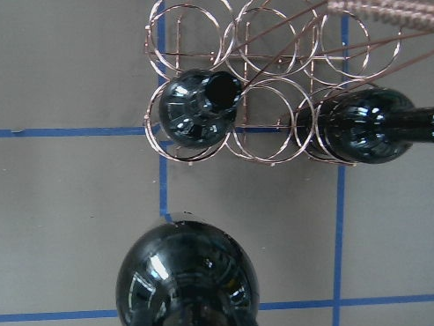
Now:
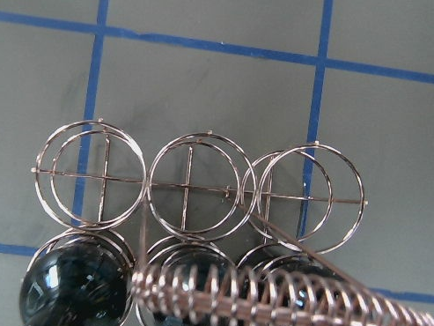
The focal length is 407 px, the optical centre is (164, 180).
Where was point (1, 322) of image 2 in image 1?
[114, 191]
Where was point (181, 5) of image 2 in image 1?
out of view
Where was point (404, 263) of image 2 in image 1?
[430, 97]
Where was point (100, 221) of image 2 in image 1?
hidden
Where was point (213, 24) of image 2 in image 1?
out of view
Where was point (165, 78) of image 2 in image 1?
out of view
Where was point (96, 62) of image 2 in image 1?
out of view
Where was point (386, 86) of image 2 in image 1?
out of view
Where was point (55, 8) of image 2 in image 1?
out of view
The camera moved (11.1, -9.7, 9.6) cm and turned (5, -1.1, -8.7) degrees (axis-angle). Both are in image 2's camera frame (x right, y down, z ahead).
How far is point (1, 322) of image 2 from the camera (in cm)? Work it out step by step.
In image 1: (114, 191)
Lens distortion: small
With the camera's turn undone = (114, 191) rotated by (-5, 1.1, 8.7) degrees = (118, 219)
Shift in x = 118 - 1 = 117 px
Pixels from centre = 118 - 164 = -46 px
Depth = (focal length * move right - pixels from centre * move ahead) / shift = (407 * 11.1 - (-46) * 9.6) / 117 = (4517.7 - (-441.6)) / 117 = 4959.3 / 117 = 42.4 cm
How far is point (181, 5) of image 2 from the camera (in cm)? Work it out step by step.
In image 1: out of view, so can't triangulate
Depth ~ 42.3 cm
